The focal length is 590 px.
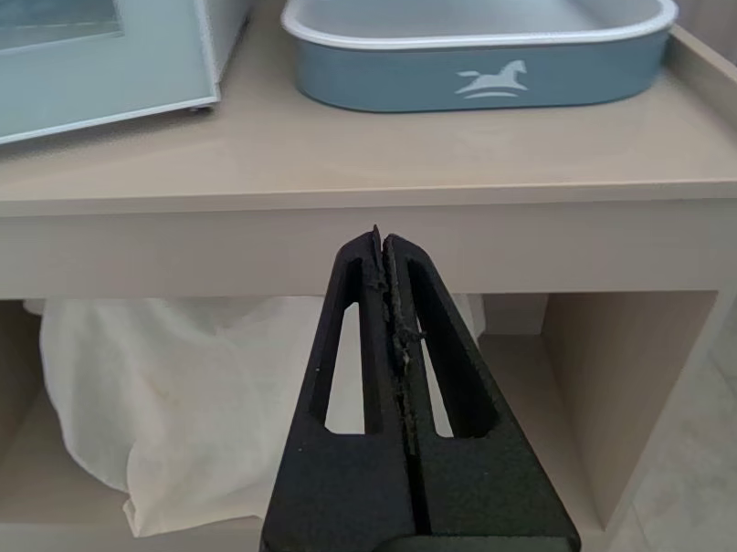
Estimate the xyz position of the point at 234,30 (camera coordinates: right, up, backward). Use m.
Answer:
(-0.136, 0.248, -0.595)

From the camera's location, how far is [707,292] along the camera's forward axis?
0.509 m

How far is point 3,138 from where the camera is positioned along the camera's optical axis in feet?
1.589

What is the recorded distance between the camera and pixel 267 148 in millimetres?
464

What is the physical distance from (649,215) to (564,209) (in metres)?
0.063

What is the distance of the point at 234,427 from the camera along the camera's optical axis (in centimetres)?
69.8

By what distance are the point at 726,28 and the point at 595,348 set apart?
63.8cm

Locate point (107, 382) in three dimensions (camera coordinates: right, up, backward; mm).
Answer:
(-307, -125, -675)

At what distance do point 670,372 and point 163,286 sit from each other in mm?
469

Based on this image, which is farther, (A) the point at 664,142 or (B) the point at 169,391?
(B) the point at 169,391

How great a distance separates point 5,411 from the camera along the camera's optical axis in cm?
81.2

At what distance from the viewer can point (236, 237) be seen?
43.7 cm

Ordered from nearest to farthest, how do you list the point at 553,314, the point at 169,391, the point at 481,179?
the point at 481,179 → the point at 169,391 → the point at 553,314

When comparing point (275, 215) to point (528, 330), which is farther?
point (528, 330)

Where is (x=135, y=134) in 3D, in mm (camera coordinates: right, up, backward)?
(-195, 118, -486)

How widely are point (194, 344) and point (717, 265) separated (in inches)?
19.73

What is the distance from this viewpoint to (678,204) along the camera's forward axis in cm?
43.0

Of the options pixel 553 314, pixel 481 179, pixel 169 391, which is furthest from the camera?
pixel 553 314

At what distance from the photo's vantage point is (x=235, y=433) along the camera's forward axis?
700mm

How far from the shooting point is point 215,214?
42.4cm

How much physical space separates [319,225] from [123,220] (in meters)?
0.143

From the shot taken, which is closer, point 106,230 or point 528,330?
point 106,230

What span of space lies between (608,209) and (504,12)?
36.9 cm
